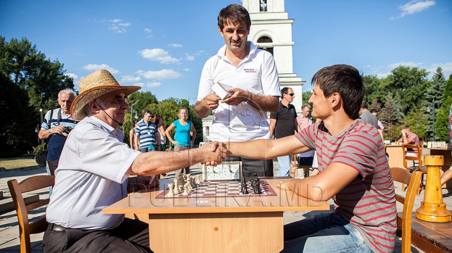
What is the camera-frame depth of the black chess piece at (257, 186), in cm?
210.4
